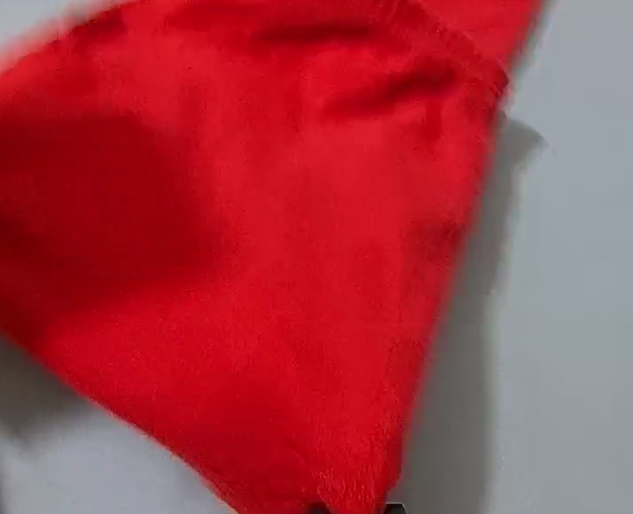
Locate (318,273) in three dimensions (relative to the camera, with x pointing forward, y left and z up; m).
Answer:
(0.209, -0.001, -0.005)

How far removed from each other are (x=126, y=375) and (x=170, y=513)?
1.73 inches

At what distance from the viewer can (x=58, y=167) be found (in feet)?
0.704

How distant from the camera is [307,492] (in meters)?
0.169

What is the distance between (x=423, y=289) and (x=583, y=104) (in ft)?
0.707

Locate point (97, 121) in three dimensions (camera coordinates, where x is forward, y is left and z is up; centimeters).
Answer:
(22.8, 8.0, 5.1)

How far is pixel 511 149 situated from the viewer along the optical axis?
318 mm

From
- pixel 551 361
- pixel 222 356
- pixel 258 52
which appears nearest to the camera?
pixel 222 356

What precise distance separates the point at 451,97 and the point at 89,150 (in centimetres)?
15.1

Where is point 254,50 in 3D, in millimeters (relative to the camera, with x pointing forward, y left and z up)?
(276, 27, 90)

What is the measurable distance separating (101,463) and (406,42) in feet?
0.700

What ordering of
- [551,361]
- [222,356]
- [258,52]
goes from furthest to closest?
[258,52], [551,361], [222,356]

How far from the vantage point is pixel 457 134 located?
268 mm

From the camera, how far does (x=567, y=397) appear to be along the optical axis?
0.235m

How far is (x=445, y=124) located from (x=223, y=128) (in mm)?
92

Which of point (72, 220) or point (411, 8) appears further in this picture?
point (411, 8)

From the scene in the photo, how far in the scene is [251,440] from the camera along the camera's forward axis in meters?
0.177

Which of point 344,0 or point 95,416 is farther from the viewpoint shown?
point 344,0

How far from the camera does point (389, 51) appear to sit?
0.925 feet

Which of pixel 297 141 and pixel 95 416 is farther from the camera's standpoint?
pixel 297 141

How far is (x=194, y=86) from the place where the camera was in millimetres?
255

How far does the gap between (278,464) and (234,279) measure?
0.198ft

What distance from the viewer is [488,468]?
0.211 meters
